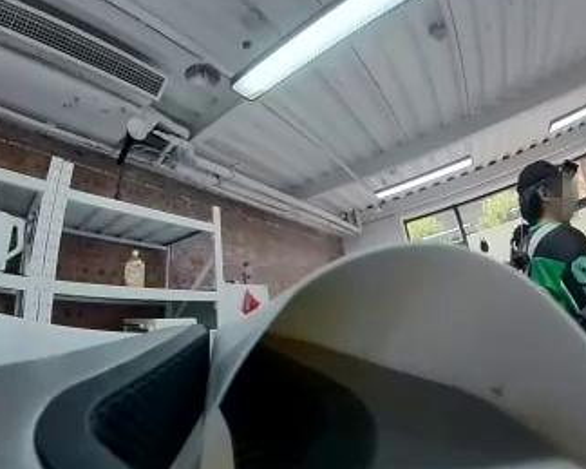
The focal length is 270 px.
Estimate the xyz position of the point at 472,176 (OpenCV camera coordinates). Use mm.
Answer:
(3016, -866, 4342)

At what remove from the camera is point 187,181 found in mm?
2455

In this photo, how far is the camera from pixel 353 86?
2.100 meters

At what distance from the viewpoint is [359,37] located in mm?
1642

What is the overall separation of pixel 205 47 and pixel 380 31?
1.204 m

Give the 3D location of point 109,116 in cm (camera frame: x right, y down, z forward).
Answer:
(-117.9, -77.1, 141.9)

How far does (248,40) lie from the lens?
1487 mm

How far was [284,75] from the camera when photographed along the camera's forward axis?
53.90 inches

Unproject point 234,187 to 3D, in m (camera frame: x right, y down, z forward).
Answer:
(-0.563, -0.458, 2.602)

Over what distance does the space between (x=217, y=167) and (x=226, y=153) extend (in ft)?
1.837

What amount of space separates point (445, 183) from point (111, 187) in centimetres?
490.3

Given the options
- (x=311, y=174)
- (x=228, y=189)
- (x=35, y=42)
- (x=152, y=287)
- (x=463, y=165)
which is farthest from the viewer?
(x=311, y=174)

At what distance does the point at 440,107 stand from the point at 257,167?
2.053 meters

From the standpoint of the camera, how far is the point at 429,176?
10.342ft

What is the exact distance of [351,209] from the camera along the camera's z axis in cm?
501.7

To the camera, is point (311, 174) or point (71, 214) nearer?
point (71, 214)

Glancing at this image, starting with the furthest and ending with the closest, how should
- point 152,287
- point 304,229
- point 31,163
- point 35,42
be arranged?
point 304,229, point 152,287, point 31,163, point 35,42

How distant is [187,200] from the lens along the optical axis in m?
2.410

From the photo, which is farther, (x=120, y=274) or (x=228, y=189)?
(x=228, y=189)

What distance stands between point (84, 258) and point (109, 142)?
0.892m

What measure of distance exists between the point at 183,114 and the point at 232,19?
0.968 metres

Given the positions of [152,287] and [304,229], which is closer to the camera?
[152,287]

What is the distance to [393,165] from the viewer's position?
3.165 m
